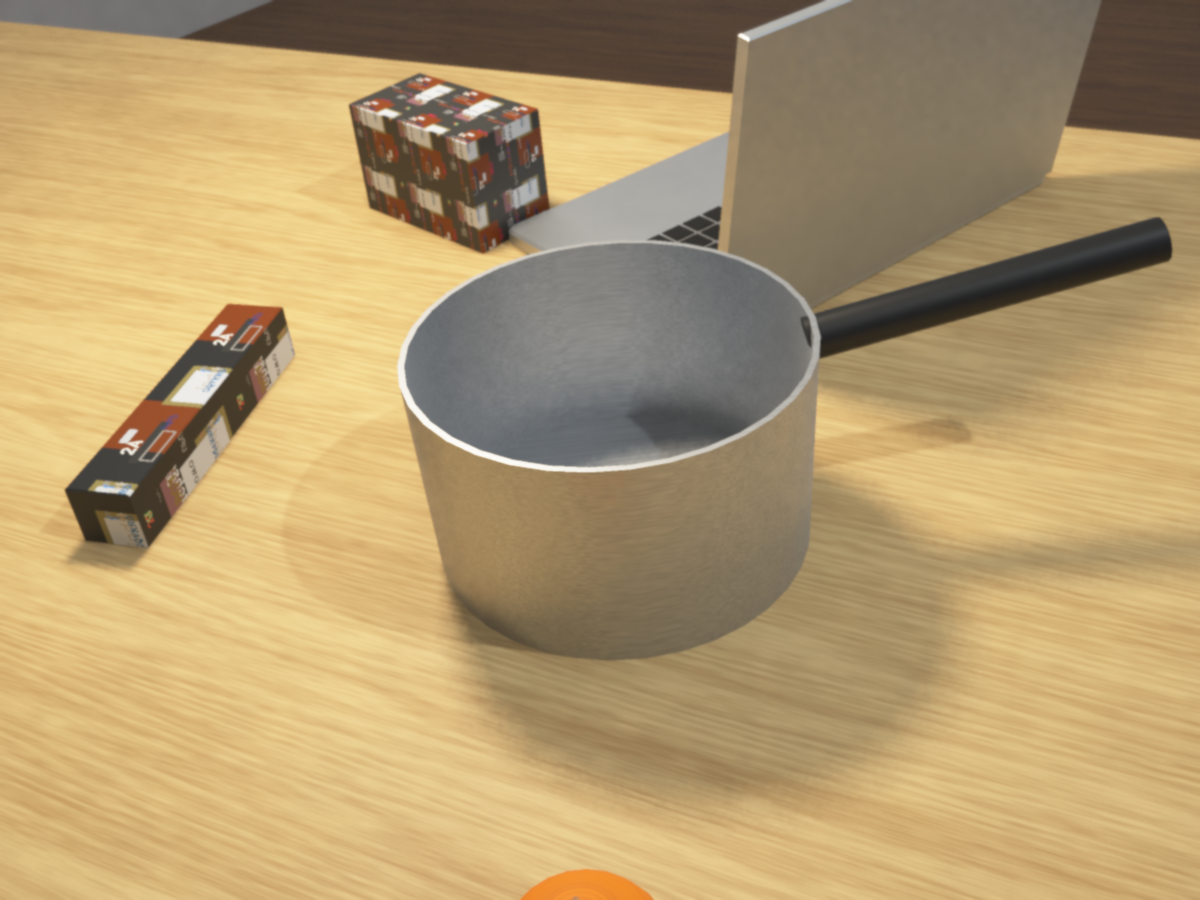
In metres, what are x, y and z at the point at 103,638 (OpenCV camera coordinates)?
(-0.248, 0.094, 0.663)

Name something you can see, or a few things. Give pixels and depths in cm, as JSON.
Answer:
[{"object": "box", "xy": [180, 427], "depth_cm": 74.0}]

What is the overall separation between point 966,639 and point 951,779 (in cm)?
8.3

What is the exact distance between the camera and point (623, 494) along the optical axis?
21.99 inches

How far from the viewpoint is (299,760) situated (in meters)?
0.589

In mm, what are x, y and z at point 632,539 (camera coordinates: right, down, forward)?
(14, 39, 574)

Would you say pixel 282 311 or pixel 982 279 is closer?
pixel 982 279

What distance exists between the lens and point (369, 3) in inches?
143.02

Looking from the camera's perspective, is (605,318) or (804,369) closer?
(804,369)

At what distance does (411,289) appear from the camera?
918 mm

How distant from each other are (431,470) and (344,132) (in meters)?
0.623

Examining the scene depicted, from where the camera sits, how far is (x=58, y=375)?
865 millimetres

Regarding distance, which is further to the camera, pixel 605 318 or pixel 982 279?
pixel 605 318

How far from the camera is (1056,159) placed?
0.995 metres

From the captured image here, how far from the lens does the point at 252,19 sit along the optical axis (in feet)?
11.828

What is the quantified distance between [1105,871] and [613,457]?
0.335 m

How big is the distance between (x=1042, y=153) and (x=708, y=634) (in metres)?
0.506

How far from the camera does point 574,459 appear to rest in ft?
2.433
